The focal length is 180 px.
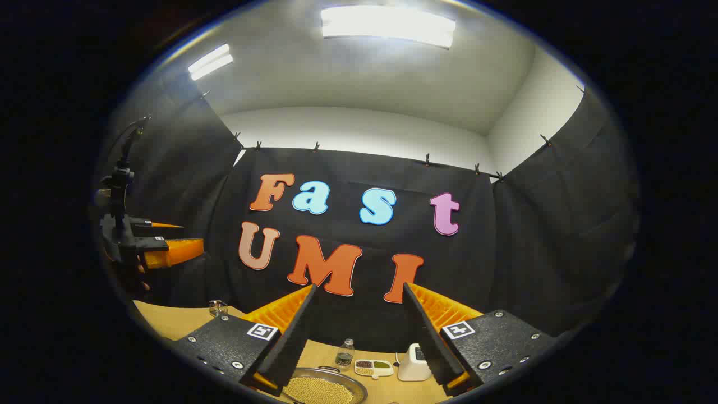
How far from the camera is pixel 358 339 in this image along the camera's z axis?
71.0 cm

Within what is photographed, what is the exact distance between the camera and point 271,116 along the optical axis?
81.24 inches

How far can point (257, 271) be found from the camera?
83.9 cm

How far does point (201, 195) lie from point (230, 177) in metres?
0.245

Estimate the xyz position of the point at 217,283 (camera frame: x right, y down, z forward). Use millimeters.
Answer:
(-762, 399, 741)

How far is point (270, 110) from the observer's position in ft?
6.790

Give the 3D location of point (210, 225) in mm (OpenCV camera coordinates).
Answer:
(-848, 40, 833)

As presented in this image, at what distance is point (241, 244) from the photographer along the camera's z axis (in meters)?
0.862

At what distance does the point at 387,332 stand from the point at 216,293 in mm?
936

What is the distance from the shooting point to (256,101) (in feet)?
6.133

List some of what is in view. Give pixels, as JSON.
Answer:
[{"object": "pot", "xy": [322, 388]}, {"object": "small bottle", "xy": [344, 353]}, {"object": "divided dish", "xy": [374, 367]}, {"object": "glass", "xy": [217, 307]}]

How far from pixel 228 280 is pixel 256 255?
252 mm

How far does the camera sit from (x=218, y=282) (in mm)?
746

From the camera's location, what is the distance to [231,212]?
3.005ft
